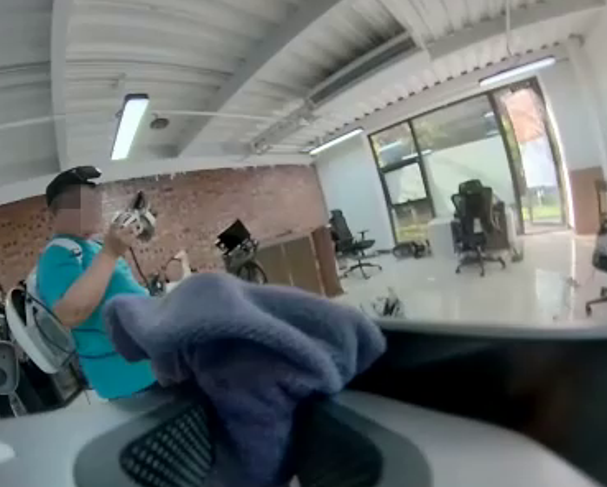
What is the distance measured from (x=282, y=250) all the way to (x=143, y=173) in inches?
90.48

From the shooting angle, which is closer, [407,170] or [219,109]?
[219,109]

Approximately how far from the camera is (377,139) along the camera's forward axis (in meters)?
5.034

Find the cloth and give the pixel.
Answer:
[250,347]

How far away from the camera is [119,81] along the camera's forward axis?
1.566 meters

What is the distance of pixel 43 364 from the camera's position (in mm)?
611

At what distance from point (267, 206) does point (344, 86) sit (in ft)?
7.884

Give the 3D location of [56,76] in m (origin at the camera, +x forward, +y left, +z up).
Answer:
(1.077, 1.713, 1.308)

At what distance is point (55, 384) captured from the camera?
1.590 m

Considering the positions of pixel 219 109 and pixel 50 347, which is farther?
pixel 219 109

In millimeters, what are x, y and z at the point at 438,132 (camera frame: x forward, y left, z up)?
(4305, -2540, 2051)

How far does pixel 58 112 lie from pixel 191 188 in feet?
7.127

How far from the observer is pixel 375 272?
4.175 m

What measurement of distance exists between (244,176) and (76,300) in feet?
12.809

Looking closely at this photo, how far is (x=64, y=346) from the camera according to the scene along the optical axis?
2.101 feet

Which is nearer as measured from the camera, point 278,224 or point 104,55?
point 104,55

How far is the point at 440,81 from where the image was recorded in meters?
3.647

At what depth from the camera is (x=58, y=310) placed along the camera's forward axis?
1.733 ft
